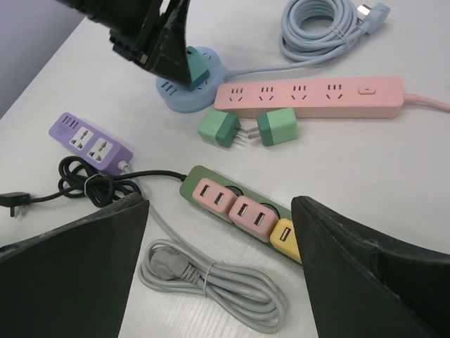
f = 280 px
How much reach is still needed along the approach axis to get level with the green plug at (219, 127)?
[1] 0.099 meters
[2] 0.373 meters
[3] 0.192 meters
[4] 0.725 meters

[3] 0.192 meters

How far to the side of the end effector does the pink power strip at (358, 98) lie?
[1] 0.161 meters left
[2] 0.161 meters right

[2] 0.161 meters right

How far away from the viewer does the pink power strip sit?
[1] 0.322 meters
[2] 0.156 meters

[1] 0.322 meters

